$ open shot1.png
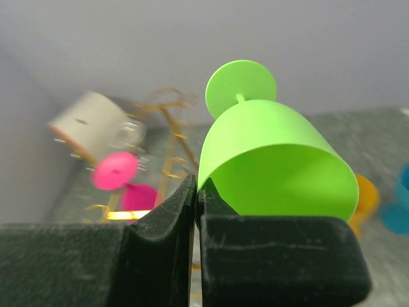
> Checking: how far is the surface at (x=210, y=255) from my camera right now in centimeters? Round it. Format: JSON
{"result_cm": 4}
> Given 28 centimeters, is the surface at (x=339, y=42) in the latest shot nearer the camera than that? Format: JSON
{"result": false}
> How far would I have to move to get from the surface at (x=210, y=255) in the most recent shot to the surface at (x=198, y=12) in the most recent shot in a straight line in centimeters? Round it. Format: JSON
{"result_cm": 66}
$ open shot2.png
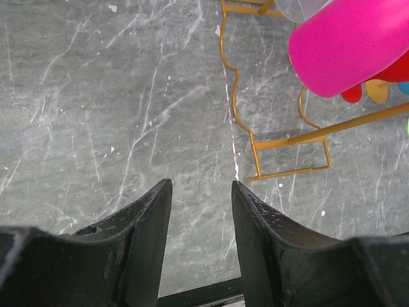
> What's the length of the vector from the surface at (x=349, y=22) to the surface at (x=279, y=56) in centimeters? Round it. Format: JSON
{"result_cm": 30}
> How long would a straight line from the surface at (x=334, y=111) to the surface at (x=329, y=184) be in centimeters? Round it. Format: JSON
{"result_cm": 16}
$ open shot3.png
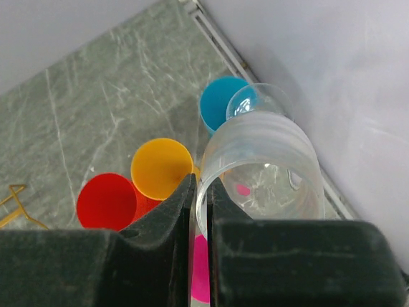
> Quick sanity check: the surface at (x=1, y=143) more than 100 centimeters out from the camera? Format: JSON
{"result": false}
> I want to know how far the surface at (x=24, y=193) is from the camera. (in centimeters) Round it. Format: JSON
{"result_cm": 57}
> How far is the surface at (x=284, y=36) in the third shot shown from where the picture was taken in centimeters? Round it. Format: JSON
{"result_cm": 40}
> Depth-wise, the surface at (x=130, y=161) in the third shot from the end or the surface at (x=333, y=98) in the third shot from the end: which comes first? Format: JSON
{"result": "surface at (x=130, y=161) in the third shot from the end"}
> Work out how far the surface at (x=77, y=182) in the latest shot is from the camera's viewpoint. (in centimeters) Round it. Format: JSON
{"result_cm": 56}
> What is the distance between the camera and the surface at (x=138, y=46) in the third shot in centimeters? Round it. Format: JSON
{"result_cm": 61}
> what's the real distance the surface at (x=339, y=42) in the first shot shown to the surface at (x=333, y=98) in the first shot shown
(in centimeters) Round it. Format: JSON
{"result_cm": 18}
